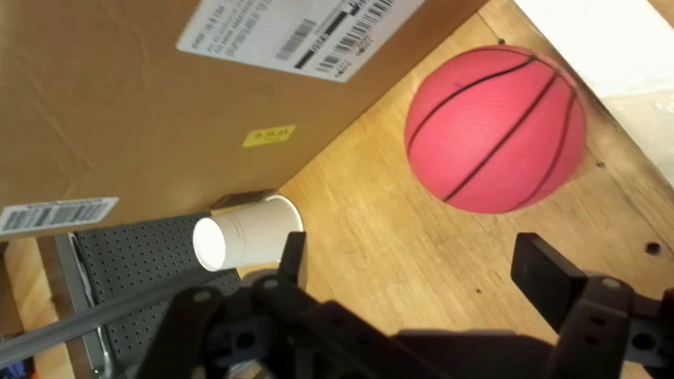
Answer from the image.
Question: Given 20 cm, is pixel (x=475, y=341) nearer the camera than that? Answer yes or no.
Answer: yes

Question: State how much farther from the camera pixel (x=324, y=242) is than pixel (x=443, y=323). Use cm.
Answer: 9.0

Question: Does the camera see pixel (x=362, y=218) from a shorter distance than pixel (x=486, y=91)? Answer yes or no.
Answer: no

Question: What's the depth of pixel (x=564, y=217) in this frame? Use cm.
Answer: 30.9

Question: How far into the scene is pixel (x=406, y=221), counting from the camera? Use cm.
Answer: 39.6

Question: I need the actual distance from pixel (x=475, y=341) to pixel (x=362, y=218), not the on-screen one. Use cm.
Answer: 33.5

